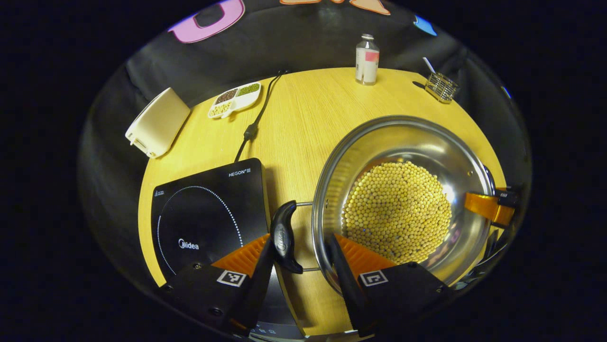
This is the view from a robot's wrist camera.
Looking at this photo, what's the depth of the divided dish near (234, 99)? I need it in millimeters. It's 326 mm away.
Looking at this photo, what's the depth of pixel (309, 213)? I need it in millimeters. It's 190 mm away.
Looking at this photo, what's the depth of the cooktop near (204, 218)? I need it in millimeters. It's 151 mm away.
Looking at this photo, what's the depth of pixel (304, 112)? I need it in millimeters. It's 277 mm away.
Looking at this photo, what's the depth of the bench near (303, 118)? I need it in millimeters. It's 268 mm away.
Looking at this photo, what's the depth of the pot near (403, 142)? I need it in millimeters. It's 163 mm away.
